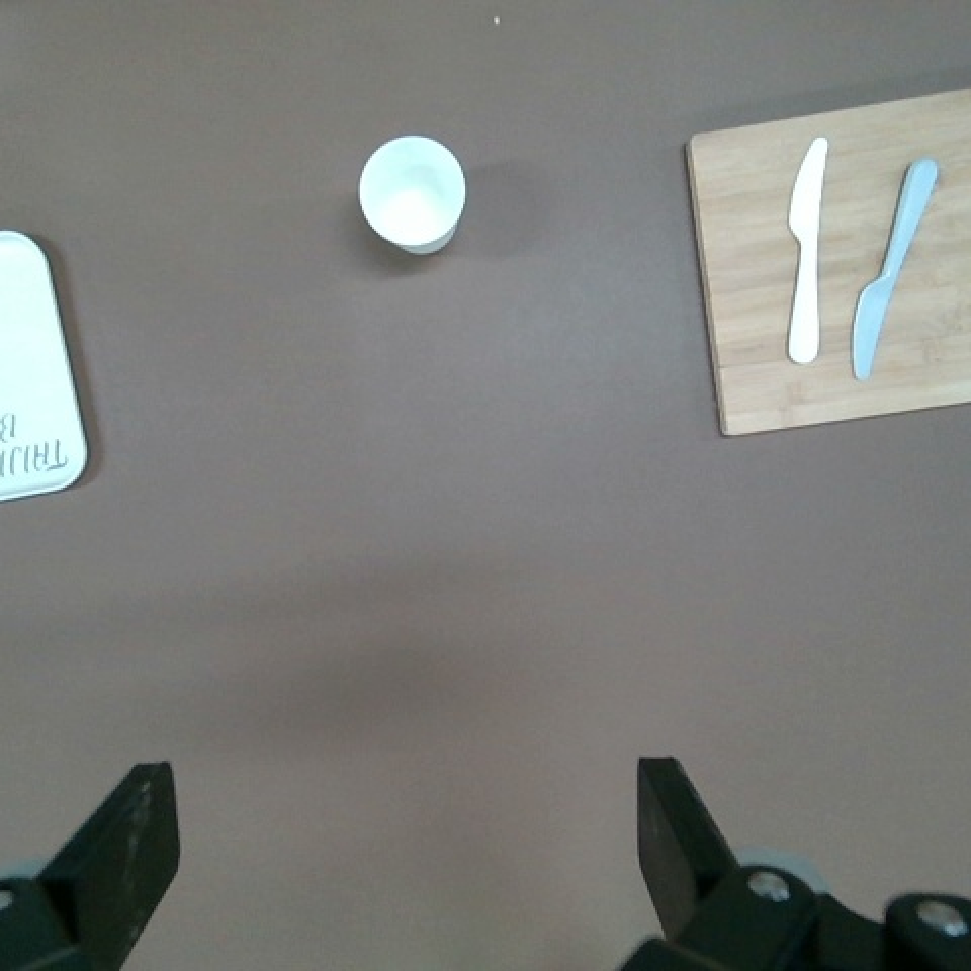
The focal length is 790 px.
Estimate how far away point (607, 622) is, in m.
0.657
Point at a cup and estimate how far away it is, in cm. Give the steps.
Location: (409, 183)
Endpoints: (388, 241), (438, 141)
Size in pixels = sqrt((438 - 388)^2 + (241 - 141)^2) = 112 px
True size: about 7.8 cm
Distance = focal length * true size / size in pixels = 790 * 7.8 / 112 = 55.0 cm
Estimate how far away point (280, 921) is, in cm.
69.5
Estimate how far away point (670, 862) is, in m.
0.123
